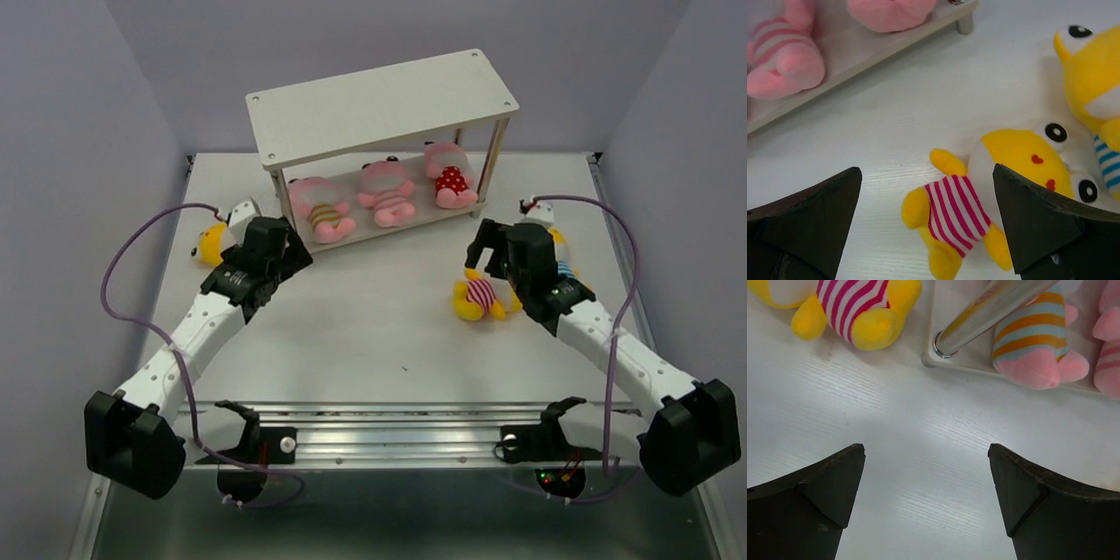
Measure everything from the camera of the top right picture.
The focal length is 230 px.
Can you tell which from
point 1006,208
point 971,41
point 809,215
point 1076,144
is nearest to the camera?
point 809,215

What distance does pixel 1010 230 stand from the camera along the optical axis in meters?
0.12

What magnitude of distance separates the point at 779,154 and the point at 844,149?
12.9 centimetres

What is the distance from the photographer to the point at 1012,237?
0.12 meters

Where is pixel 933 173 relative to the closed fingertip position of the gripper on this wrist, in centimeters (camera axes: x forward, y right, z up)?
(16.9, 0.3, -2.5)

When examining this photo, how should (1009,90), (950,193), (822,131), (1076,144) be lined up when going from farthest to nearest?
(822,131)
(1009,90)
(1076,144)
(950,193)

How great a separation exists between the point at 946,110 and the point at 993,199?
0.15 m

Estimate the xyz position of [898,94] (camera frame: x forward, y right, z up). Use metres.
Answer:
(0.354, -0.055, 0.073)

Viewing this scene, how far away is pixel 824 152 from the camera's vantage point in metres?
0.37

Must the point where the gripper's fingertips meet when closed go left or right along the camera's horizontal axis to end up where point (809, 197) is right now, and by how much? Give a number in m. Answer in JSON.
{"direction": "left", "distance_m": 0.046}

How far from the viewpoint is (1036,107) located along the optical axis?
0.982 ft

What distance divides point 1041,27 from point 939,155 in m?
0.23

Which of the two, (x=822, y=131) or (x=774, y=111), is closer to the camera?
(x=774, y=111)

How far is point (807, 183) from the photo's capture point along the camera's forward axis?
0.36 meters

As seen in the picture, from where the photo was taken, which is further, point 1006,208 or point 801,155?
point 801,155

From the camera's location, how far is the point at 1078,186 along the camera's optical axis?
22.4cm

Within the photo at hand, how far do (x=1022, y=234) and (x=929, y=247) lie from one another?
15.8 centimetres

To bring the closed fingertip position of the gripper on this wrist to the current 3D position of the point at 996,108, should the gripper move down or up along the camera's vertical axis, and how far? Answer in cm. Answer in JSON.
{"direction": "up", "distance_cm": 6.5}

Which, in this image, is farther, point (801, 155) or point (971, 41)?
point (801, 155)

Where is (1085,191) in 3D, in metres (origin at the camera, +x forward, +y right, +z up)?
(0.223, 0.148, -0.049)

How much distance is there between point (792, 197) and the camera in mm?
93

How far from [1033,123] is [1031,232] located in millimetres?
232

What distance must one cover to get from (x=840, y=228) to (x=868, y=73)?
308 millimetres

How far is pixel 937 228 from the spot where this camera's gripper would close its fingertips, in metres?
0.11

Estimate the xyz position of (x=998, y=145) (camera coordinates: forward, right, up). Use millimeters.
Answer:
(234, 64, -4)

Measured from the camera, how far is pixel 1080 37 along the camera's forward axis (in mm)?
230

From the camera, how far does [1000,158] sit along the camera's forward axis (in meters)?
0.22
